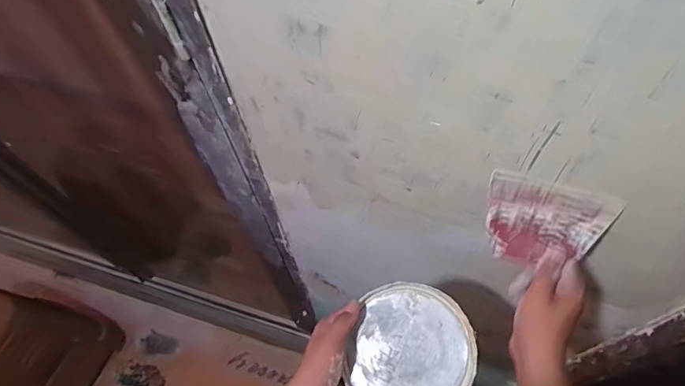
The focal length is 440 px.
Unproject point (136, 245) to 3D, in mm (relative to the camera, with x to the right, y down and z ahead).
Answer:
(-960, 247, 2068)

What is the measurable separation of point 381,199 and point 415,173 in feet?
0.260

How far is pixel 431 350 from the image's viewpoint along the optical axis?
0.489 metres

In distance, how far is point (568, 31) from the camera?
30.1 cm

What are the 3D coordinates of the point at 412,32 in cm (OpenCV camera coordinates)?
(5.5, -12.3, 34.3)

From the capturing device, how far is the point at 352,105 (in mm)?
438

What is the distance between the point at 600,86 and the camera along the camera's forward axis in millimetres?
326

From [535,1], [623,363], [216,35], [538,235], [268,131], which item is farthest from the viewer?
[623,363]

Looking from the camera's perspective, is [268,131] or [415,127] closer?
[415,127]

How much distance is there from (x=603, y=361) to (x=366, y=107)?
613 mm

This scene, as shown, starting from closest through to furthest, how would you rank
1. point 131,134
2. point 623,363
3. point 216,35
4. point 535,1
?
point 535,1 → point 216,35 → point 623,363 → point 131,134

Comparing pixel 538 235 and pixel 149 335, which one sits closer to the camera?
pixel 538 235

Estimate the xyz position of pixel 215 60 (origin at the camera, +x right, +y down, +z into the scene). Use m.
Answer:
(-0.128, -0.133, 0.453)

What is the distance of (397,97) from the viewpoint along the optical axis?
40.8 centimetres

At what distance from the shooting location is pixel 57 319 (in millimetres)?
1600

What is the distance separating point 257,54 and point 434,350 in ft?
1.204

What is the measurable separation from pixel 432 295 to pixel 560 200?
0.173m

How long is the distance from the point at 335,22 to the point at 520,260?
1.074 ft

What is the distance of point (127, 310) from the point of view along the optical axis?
1909 millimetres

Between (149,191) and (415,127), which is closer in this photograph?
(415,127)

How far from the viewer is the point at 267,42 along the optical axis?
0.406 m

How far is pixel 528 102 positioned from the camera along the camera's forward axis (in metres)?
0.363

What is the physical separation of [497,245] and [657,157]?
180 mm
